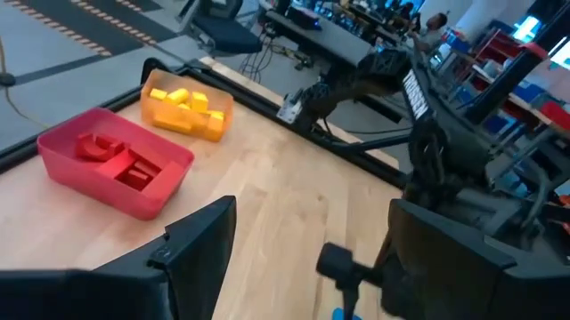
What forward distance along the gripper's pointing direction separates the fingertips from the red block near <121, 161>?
32.8 centimetres

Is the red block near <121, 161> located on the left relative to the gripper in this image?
Yes

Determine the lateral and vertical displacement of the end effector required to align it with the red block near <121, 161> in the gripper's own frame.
27.2 centimetres to the left; 9.7 centimetres down

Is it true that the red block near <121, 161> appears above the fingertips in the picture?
Yes

